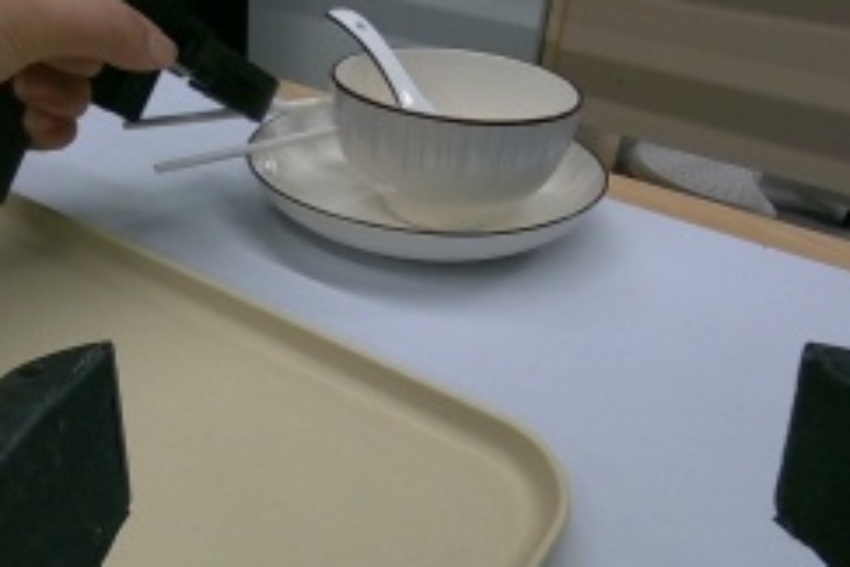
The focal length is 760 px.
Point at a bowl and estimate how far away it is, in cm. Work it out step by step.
Position in the image: (452, 162)
Edge pixels: (341, 140), (571, 140)
Span in the image = 571 - 341 = 230 px
Physical span ≈ 10.0 cm
Distance from the camera = focal length × physical span / span in the image = 760 × 10.0 / 230 = 33.0 cm
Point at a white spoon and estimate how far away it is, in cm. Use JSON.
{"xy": [362, 29], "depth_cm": 37.8}
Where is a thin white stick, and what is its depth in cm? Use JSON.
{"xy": [190, 162], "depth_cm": 39.3}
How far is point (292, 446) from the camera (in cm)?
23.8
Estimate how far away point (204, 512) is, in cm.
21.4
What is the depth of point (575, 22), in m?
1.392
